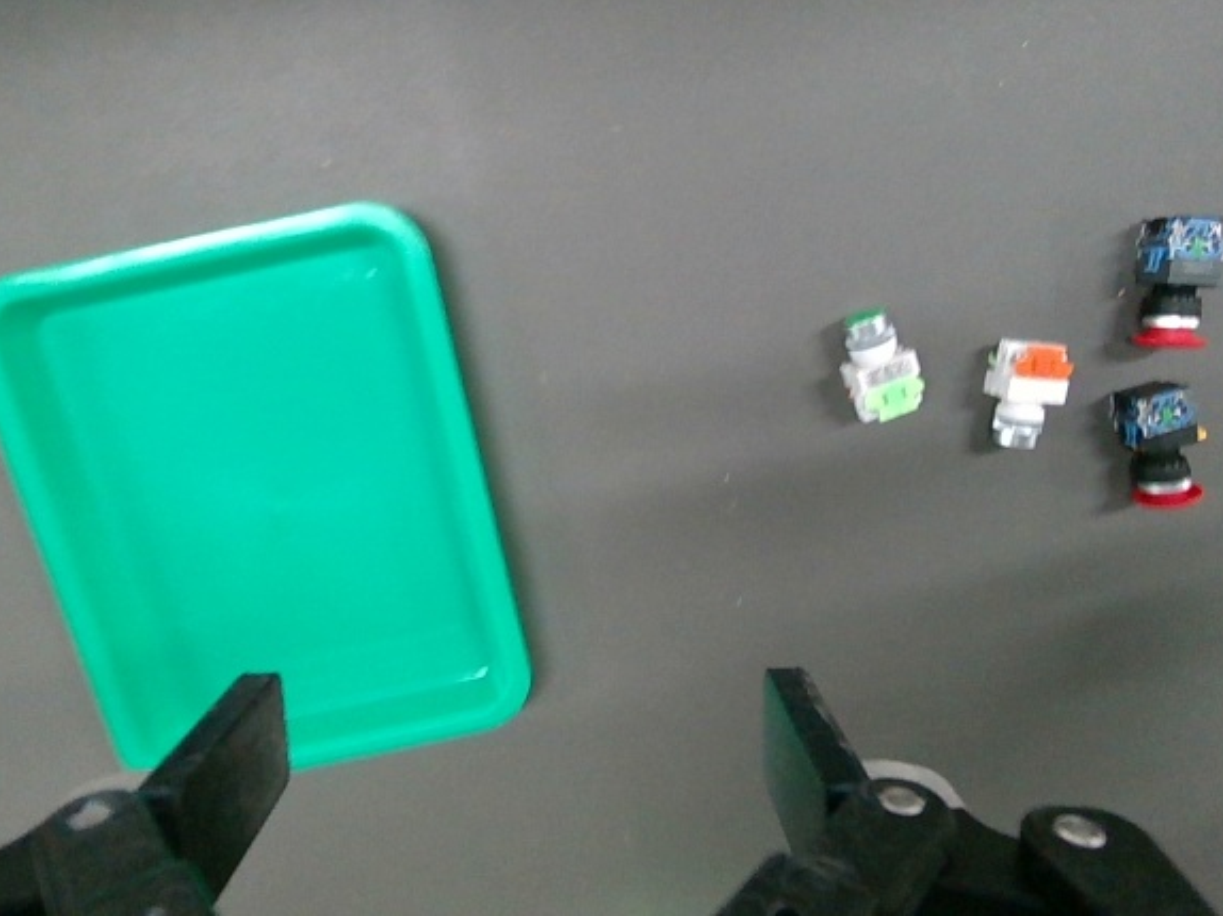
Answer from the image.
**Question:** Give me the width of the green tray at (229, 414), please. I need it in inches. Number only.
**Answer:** 10.4

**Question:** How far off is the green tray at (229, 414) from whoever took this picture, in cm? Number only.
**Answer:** 49.8

